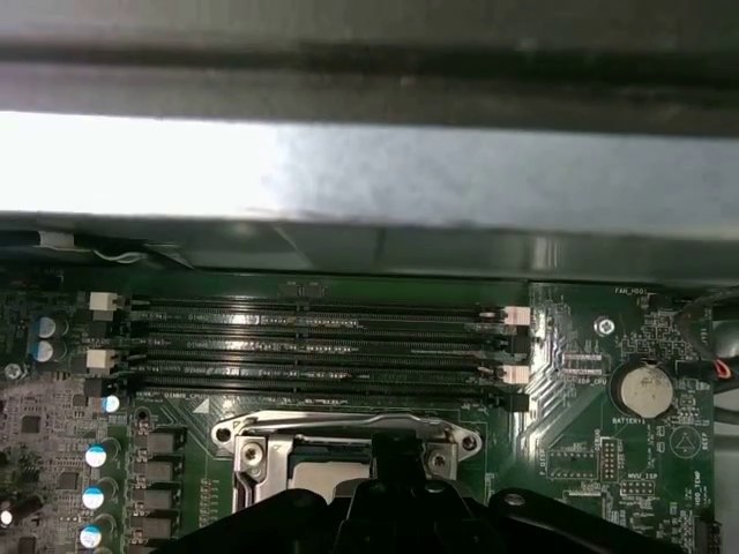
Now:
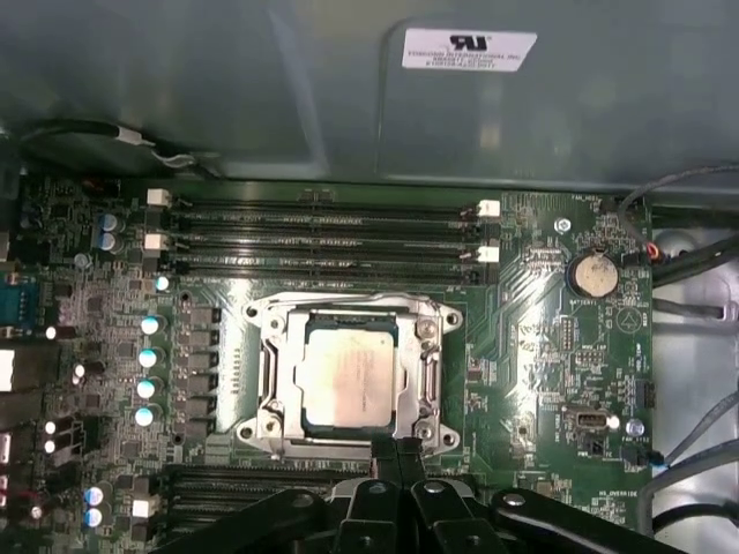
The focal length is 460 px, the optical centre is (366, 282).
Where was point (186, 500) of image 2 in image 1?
out of view
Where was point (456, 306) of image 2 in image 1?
[474, 426]
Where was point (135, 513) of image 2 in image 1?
out of view
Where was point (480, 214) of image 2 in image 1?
[505, 316]
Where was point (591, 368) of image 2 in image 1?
[639, 502]
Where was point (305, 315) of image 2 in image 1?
[288, 442]
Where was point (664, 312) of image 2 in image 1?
[726, 423]
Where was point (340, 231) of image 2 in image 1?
[331, 335]
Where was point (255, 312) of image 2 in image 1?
[228, 434]
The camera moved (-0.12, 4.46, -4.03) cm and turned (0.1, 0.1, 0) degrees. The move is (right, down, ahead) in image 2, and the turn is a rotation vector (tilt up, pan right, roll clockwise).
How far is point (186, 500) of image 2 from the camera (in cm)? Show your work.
Same point in image 1: out of view, so can't triangulate
Estimated depth ≈ 20.5 cm
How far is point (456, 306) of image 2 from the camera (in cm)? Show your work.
Same point in image 1: (474, 426)
Lens distortion: small
With the camera's turn undone = (474, 426) rotated by (-0.1, -0.1, 0) degrees = (473, 427)
Disparity in y = 427 - 306 = 121 px
Pixels from centre = 427 - 282 = 145 px
Depth = (focal length × move down - pixels from centre × move ahead) / disparity = (460 × 4.46 - 145 × (-4.03)) / 121 = (2051.6 - (-584.35)) / 121 = 2635.95 / 121 = 21.8 cm
